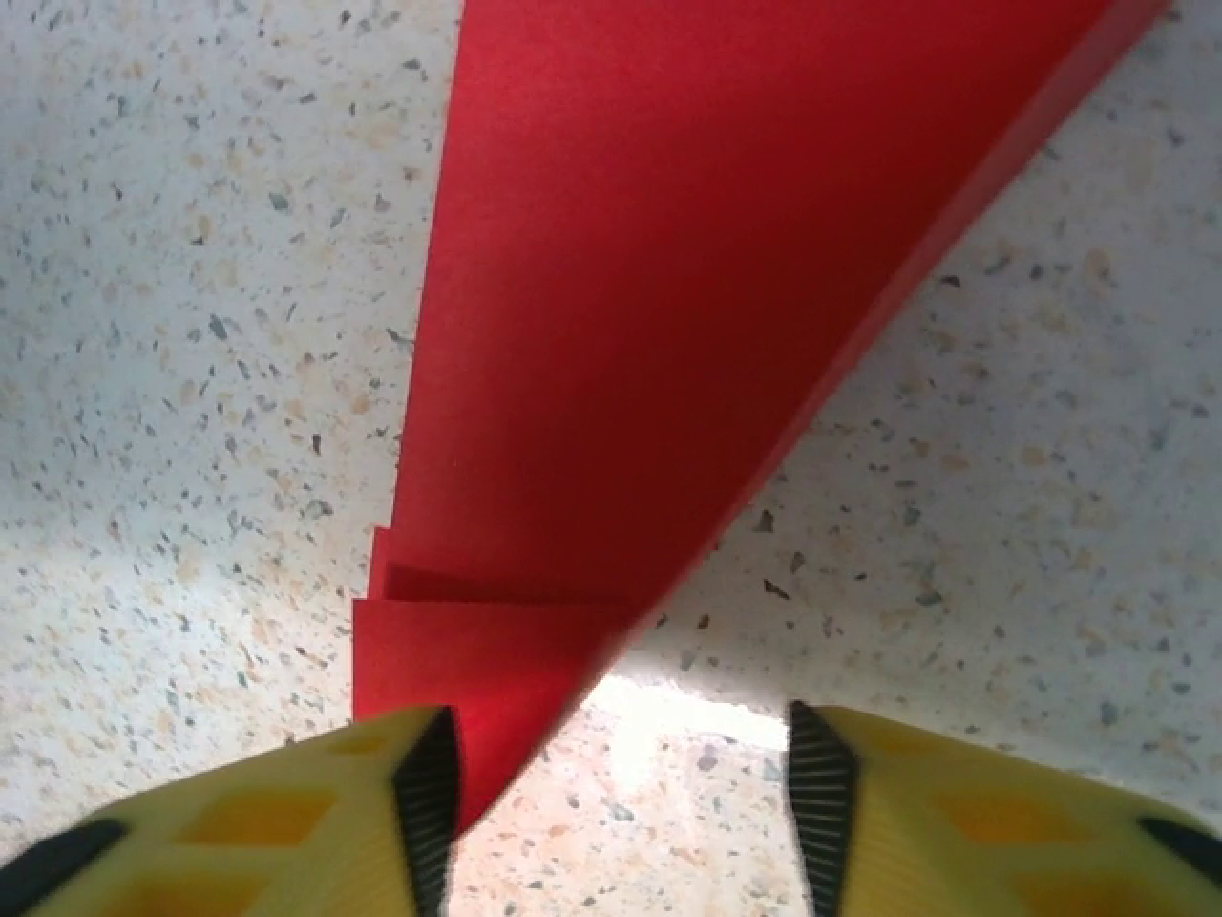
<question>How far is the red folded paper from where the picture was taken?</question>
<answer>Close to 10.0 cm.</answer>
